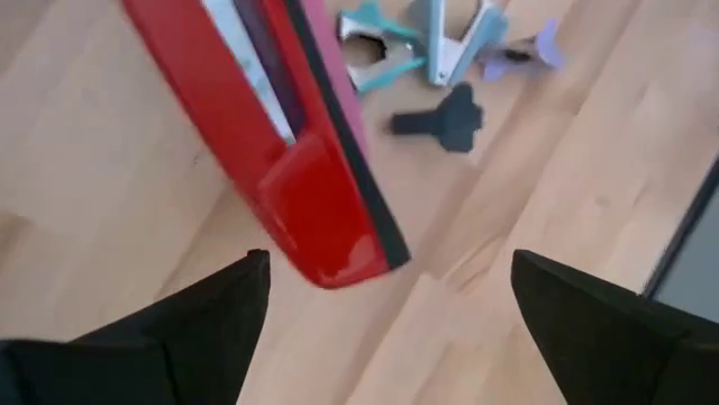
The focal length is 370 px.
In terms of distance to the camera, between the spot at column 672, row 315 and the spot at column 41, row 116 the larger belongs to the spot at column 41, row 116.
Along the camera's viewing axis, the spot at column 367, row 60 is 8.6 in out.
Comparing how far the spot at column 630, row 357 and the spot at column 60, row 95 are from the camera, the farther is the spot at column 60, row 95.
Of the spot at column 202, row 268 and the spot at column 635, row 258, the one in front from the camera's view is the spot at column 202, row 268.
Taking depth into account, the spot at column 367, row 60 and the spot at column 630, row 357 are 7.8 in apart.
